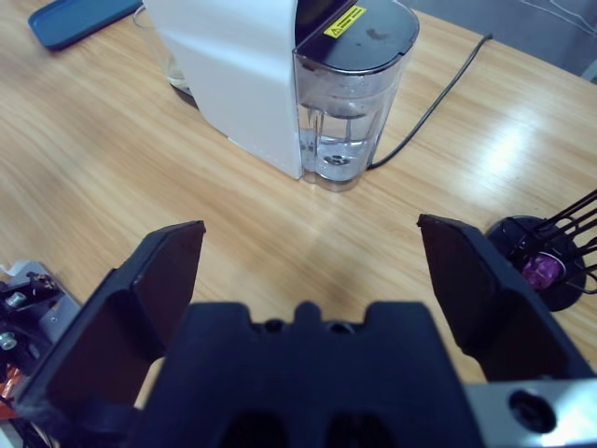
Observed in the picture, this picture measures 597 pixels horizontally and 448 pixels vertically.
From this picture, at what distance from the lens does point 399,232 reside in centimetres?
33.3

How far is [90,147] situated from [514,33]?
2332 mm

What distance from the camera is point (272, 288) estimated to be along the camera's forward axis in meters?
0.31

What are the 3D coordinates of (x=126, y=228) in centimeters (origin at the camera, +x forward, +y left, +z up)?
(34.2, 22.3, 1.1)

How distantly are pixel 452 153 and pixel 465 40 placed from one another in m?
0.25

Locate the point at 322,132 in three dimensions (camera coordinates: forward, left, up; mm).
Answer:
(270, -16, 102)

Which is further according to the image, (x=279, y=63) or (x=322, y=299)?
(x=322, y=299)

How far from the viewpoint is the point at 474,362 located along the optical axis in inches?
10.16

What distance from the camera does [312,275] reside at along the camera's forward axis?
1.032 feet

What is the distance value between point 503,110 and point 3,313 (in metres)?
0.66

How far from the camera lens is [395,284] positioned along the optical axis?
30.8 cm

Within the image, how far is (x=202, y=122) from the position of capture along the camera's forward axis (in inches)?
16.06

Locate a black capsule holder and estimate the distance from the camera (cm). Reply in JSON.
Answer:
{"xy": [560, 297], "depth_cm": 28.8}

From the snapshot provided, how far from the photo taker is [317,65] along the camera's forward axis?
0.21 metres

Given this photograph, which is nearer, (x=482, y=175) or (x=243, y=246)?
(x=243, y=246)

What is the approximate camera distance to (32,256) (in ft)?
1.08

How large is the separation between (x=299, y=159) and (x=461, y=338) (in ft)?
0.91

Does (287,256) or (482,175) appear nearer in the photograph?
(287,256)
